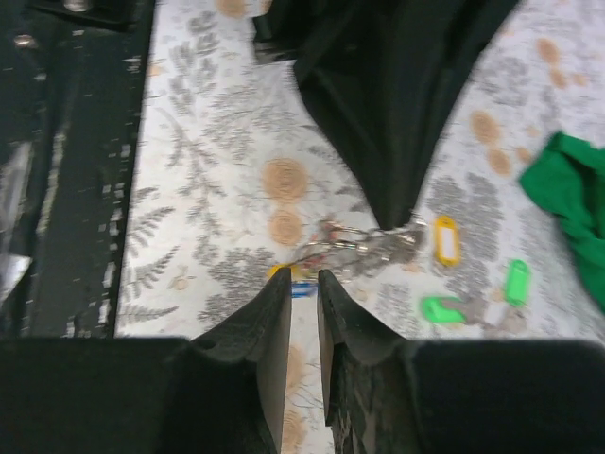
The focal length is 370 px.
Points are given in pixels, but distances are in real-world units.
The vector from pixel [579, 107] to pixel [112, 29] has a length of 52.0 cm.
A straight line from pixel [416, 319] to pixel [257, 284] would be 13.7 cm long.
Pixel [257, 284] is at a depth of 27.6 cm.
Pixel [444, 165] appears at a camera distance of 36.1 cm.
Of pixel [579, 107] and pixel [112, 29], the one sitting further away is pixel [579, 107].
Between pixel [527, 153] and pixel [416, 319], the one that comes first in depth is pixel [416, 319].
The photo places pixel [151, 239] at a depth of 26.1 cm.
